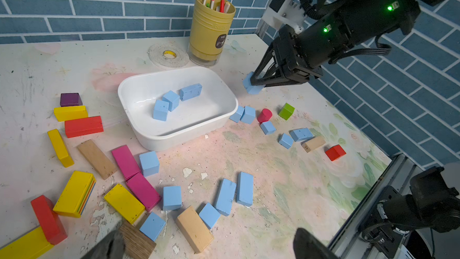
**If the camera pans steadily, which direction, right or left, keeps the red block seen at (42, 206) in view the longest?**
left

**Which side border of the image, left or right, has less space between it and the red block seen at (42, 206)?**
left

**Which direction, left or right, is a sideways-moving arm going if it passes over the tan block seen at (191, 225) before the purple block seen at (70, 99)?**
left

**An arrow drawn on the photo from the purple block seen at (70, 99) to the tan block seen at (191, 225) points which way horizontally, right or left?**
right

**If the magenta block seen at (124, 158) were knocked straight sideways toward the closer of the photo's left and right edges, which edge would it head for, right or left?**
left

